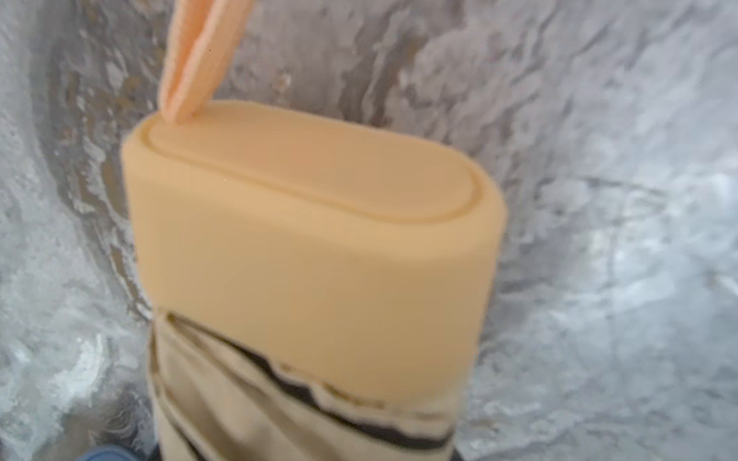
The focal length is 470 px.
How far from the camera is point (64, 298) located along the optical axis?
128mm

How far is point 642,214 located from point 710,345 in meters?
0.027

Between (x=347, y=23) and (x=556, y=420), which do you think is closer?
(x=347, y=23)

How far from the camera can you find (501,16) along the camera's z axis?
0.227 ft

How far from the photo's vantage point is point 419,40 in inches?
2.87

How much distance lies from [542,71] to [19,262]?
142mm

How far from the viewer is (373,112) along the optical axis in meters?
0.080

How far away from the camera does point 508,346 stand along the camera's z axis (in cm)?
10.1

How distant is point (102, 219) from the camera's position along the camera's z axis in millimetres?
109

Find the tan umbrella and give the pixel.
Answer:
(309, 271)

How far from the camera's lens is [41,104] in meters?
0.095

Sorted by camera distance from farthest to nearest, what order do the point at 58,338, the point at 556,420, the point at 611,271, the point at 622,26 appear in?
the point at 58,338 → the point at 556,420 → the point at 611,271 → the point at 622,26

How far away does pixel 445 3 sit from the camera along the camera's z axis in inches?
2.74

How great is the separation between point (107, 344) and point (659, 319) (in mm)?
137

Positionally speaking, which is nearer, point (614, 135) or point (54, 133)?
point (614, 135)

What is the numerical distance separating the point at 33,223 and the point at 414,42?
11.0 cm

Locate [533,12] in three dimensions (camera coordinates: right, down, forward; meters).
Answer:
(0.023, -0.030, 0.068)

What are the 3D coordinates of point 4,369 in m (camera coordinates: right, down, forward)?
(-0.133, 0.047, 0.159)
